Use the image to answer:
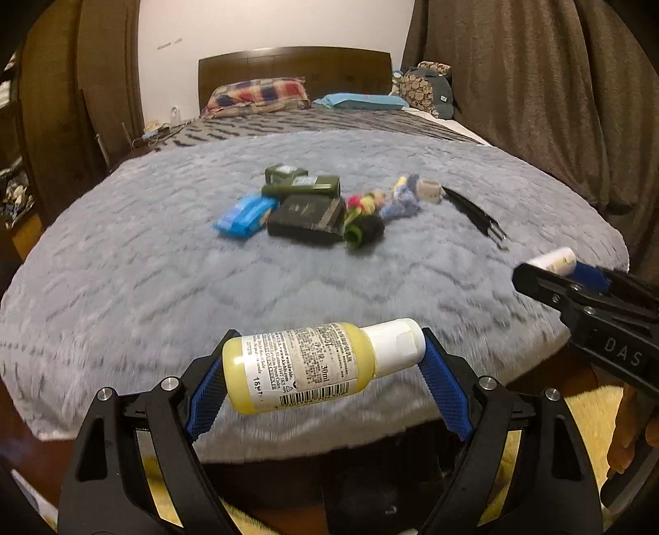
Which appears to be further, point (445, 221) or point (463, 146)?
point (463, 146)

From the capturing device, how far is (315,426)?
6.71 inches

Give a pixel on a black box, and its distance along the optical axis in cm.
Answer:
(307, 220), 25.8 cm

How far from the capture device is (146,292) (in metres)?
0.196

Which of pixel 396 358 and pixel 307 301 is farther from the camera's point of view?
pixel 307 301

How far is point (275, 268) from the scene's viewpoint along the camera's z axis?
0.753 ft

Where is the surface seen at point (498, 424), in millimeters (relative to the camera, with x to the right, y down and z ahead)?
(47, 44, 48)

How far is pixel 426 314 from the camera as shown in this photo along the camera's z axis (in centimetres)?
19.5

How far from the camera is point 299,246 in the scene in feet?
0.836

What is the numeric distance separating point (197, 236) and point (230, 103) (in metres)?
1.400

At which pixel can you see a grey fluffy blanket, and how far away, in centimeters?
(164, 280), 20.9 centimeters

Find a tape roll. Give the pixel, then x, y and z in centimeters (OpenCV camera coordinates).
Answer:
[431, 189], at (14.2, -10.6, 32.5)

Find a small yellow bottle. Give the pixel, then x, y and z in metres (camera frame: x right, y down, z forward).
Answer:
(305, 366), at (-0.008, 0.034, 0.081)

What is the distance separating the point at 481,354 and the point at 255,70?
6.544 feet

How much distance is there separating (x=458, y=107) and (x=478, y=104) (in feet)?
0.895

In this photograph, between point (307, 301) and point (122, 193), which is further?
point (122, 193)

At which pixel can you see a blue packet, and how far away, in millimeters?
[243,215], 267 millimeters

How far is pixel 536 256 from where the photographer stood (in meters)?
0.247

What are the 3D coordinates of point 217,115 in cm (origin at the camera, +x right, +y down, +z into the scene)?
(-66.2, -88.1, 120.2)

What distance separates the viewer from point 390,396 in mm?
180

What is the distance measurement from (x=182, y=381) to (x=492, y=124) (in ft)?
4.699

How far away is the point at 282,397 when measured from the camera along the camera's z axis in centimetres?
7.8
